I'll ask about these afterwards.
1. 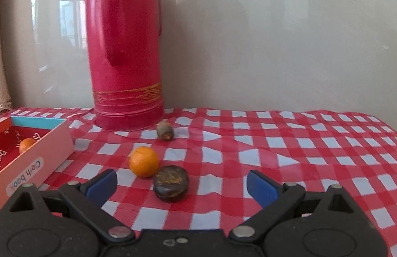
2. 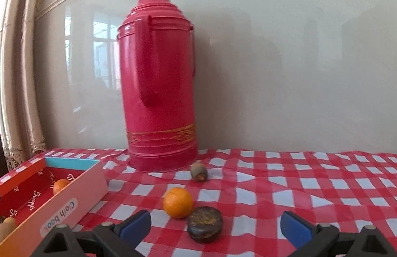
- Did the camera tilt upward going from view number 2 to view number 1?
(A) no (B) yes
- (A)
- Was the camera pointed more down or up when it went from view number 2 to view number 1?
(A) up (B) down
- (B)
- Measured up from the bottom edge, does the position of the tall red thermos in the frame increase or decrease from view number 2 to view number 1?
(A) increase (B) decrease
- (A)
